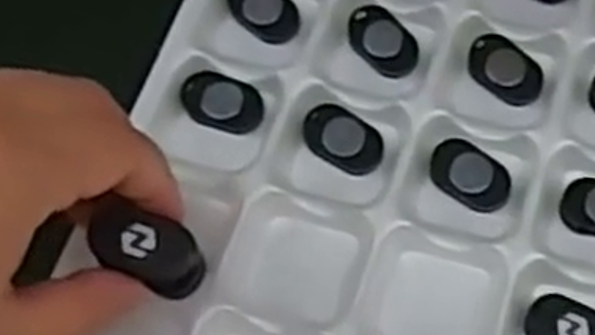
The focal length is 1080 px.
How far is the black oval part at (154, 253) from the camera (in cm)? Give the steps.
Opposite edges: (87, 218), (203, 277)
Actual size: about 3.8 cm
Size in the image = sqrt((203 - 87)^2 + (277 - 218)^2) = 130 px
Distance from the camera = focal length * actual size / size in the image = 1080 * 3.8 / 130 = 31.6 cm
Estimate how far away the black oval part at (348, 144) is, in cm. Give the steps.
Opposite edges: (305, 117), (380, 162)
Actual size: about 3.0 cm
Size in the image = sqrt((380 - 305)^2 + (162 - 117)^2) = 87 px
Distance from the camera = focal length * actual size / size in the image = 1080 * 3.0 / 87 = 37.2 cm
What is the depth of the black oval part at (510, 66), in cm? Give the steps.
Opposite edges: (472, 44), (538, 97)
Actual size: about 3.0 cm
Size in the image = sqrt((538 - 472)^2 + (97 - 44)^2) = 85 px
Distance from the camera = focal length * actual size / size in the image = 1080 * 3.0 / 85 = 38.1 cm
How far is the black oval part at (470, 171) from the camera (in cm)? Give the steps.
Opposite edges: (433, 151), (506, 201)
Actual size: about 3.0 cm
Size in the image = sqrt((506 - 433)^2 + (201 - 151)^2) = 88 px
Distance from the camera = focal length * actual size / size in the image = 1080 * 3.0 / 88 = 36.8 cm
